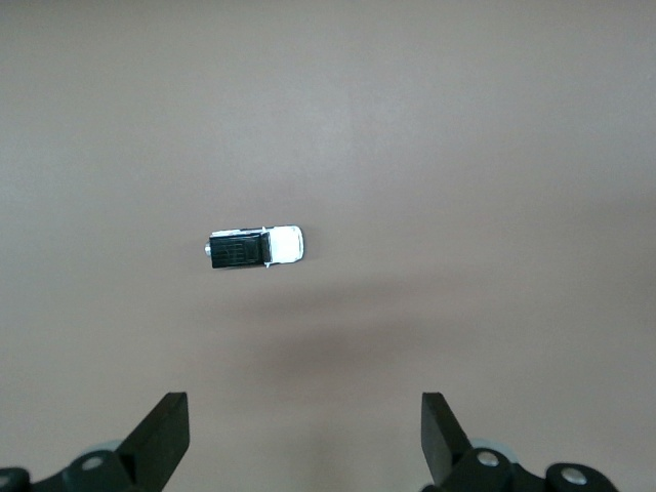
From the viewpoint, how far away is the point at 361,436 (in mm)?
617

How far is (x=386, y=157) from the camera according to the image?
0.56m

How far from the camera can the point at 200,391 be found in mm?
609

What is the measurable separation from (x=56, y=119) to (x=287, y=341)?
45.6cm

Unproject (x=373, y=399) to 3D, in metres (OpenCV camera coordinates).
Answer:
(0.065, 0.229, 0.609)

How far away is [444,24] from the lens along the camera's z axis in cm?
53.5

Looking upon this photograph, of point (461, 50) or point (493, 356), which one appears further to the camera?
point (493, 356)

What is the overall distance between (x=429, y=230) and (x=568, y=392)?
1.097 feet

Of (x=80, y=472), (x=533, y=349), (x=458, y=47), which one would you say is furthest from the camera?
(x=533, y=349)

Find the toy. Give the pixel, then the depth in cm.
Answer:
(256, 247), 53.7 cm

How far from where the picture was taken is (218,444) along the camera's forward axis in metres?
0.62

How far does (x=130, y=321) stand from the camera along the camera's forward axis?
594mm

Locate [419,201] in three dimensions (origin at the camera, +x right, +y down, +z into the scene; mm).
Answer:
(127, -70, 568)

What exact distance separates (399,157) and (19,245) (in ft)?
1.86

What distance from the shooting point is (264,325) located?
0.59 m

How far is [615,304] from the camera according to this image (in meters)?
0.59

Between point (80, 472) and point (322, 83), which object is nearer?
point (80, 472)

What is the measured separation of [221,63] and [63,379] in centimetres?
53.1
